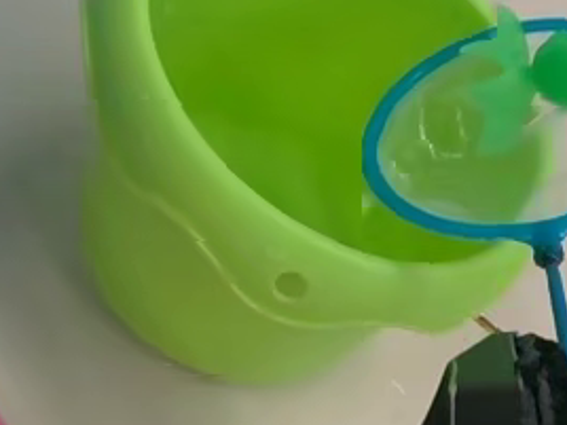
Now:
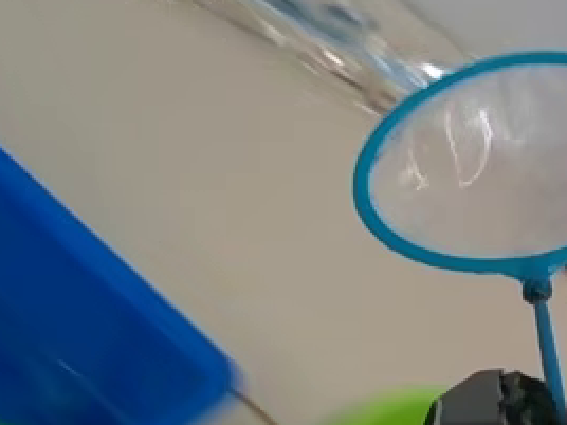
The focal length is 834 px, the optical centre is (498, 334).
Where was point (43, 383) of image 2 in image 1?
out of view
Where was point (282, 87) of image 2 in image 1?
out of view
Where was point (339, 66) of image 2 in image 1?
out of view
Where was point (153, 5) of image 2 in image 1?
out of view
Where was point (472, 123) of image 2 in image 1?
out of view
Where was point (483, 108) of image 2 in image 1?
out of view
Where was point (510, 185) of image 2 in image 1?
out of view
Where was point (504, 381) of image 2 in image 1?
on the gripper
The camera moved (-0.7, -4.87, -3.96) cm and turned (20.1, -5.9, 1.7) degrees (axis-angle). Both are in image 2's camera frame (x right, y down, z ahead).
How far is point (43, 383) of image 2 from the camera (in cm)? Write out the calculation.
Same point in image 1: out of view, so can't triangulate
Depth by eye ~ 29.1 cm
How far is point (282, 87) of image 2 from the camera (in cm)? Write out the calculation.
Same point in image 1: out of view, so can't triangulate
Depth by eye ~ 53.7 cm
